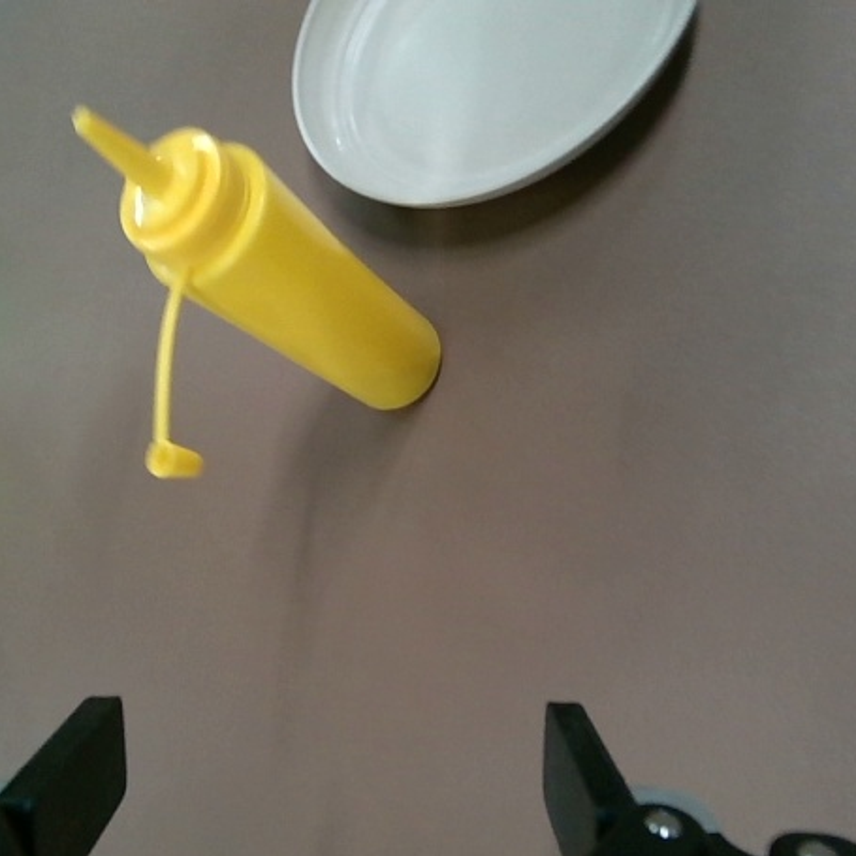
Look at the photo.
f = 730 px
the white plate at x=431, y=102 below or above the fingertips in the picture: above
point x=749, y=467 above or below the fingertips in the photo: above
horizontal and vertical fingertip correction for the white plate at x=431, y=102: right: 1.3 inches; up: 8.2 inches
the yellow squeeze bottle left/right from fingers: left: 1.4 inches
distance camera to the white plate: 13.9 inches
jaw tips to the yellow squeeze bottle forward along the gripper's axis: 2.4 inches
